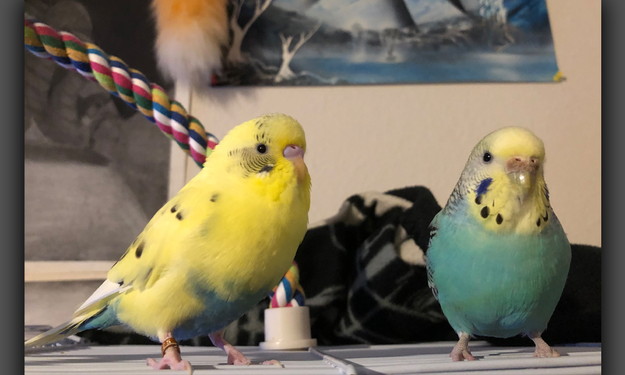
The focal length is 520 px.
From the image, the width of the white perch stand is estimated at 3.2cm.
The estimated distance from the braided rope near [121, 85] to the blue-green budgie near [499, 245] is 27.0cm.
The real-world width of the blue-green budgie near [499, 245] is close to 7.7cm.
The breadth of the braided rope near [121, 85] is about 2.1cm.
Between the blue-green budgie near [499, 245] and the braided rope near [121, 85], the one closer to the camera is the blue-green budgie.
